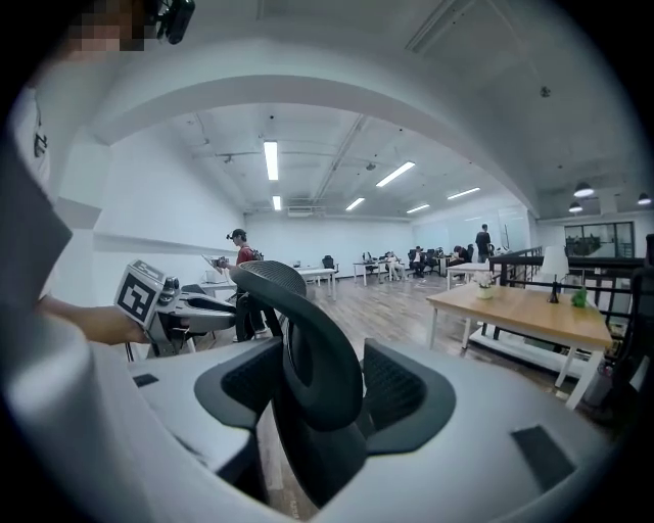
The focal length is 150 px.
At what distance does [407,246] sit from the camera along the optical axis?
6169 mm

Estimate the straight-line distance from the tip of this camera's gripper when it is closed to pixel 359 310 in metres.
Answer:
2.878

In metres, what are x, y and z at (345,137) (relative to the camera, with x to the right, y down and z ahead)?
(0.359, -2.207, 2.329)

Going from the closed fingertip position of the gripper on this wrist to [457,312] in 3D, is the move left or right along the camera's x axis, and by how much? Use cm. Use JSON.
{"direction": "right", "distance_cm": 83.1}

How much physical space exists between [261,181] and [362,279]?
181.40 inches

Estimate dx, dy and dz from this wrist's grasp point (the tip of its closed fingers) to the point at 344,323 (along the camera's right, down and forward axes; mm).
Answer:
(300, 929, 2164)

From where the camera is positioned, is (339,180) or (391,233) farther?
(391,233)

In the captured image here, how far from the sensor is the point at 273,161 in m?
2.161

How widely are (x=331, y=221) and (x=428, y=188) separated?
12.664 ft

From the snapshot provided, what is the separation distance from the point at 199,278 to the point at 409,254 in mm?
6392

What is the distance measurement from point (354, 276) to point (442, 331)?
14.097 ft

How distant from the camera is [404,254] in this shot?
20.222 ft

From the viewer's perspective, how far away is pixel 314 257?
5623 mm

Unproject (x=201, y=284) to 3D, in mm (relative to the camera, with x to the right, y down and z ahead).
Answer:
(-2270, 450, 2354)

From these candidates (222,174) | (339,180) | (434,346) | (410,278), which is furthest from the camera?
(410,278)

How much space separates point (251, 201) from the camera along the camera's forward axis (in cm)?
463.9

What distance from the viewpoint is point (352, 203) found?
469.4 cm

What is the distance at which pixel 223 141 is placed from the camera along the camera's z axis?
1891 mm

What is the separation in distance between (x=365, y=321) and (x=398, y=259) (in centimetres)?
368.7

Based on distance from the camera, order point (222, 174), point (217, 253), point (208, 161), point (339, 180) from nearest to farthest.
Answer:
point (208, 161), point (222, 174), point (217, 253), point (339, 180)

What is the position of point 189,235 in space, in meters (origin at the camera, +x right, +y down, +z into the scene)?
(-2.231, -0.401, 2.019)

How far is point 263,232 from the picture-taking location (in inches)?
207.32

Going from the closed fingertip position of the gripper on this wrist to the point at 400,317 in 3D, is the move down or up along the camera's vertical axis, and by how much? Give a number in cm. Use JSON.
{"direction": "down", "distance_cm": 86.9}

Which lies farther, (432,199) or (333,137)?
(432,199)

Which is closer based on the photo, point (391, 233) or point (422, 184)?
point (422, 184)

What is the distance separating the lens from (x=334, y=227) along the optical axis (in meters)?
5.683

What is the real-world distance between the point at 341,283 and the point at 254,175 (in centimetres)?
411.5
